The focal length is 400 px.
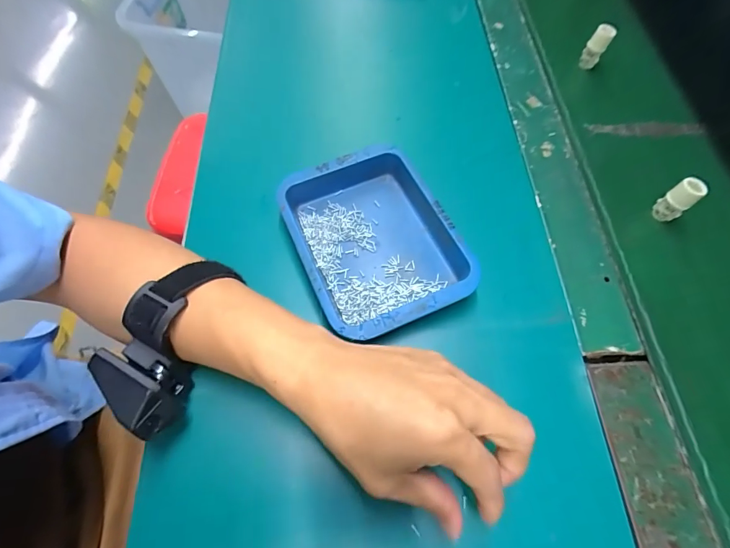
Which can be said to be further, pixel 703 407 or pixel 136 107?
pixel 136 107

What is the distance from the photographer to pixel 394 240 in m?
0.33

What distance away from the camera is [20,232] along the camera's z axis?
0.23 metres

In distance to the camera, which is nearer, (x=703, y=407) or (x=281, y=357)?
(x=281, y=357)

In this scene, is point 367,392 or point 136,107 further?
point 136,107

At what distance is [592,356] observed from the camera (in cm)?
29.2

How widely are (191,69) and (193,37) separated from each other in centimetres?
10.3

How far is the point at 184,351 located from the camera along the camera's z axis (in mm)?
250

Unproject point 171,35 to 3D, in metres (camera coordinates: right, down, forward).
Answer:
(-0.459, -0.567, 0.941)

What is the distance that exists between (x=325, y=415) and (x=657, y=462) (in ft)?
0.74

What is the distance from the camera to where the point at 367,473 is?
19.8 centimetres

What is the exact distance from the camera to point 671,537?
0.791 feet

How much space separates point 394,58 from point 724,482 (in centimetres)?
62.6

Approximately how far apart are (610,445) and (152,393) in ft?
0.96

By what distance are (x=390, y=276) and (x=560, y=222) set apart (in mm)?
161

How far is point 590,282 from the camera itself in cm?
32.0

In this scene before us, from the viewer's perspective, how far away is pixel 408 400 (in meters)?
0.20

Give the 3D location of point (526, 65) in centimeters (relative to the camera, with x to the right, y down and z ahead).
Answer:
(17.5, -22.6, 42.9)

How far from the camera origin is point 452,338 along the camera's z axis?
295 millimetres

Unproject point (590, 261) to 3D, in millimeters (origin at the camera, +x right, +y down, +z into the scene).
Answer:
(187, -10, 329)

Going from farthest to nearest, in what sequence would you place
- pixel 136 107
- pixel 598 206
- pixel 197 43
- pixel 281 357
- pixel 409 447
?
pixel 136 107 → pixel 197 43 → pixel 598 206 → pixel 281 357 → pixel 409 447

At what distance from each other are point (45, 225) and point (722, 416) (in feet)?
1.57

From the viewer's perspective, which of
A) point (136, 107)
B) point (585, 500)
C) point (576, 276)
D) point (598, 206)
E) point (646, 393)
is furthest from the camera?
point (136, 107)
